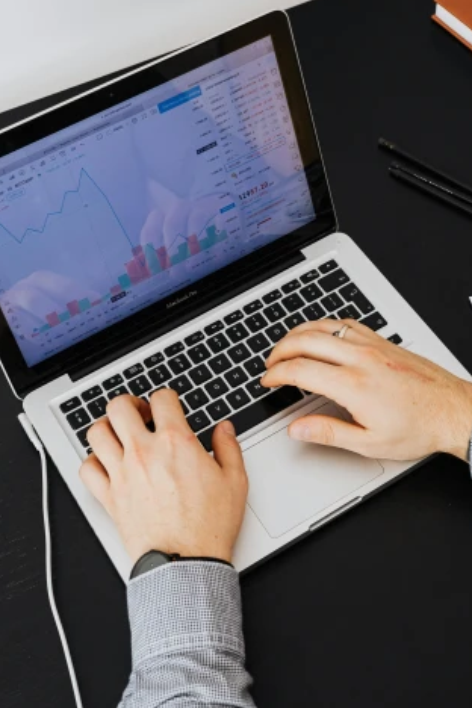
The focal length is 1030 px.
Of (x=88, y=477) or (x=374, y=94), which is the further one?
(x=374, y=94)

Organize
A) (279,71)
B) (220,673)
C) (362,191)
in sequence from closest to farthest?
1. (220,673)
2. (279,71)
3. (362,191)

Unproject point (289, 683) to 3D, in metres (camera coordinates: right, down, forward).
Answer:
(0.04, 0.26, 0.85)

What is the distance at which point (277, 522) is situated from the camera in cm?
91

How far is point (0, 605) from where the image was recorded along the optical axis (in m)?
0.91

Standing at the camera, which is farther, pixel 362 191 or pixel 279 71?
pixel 362 191

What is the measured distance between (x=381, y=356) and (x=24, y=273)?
0.33 meters

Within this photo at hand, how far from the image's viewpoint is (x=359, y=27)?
4.26 feet

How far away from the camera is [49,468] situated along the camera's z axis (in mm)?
984

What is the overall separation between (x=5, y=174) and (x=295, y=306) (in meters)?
0.32

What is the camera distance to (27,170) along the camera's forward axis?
89 cm

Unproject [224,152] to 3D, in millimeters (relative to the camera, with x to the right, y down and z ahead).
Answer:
(-11, -191, 966)

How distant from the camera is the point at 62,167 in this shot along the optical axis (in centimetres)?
90

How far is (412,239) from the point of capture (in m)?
1.11

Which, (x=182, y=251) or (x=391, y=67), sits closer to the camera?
(x=182, y=251)

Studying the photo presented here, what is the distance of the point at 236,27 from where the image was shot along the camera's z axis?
910mm

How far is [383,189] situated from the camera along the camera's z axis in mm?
1154

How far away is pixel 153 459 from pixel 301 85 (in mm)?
378

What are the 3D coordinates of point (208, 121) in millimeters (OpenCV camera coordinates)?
(-26, -214, 944)

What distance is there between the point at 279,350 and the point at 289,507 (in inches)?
5.6

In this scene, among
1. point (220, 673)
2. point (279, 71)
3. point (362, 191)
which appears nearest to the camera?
point (220, 673)

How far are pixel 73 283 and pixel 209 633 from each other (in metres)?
0.34

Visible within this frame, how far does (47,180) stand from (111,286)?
13 cm
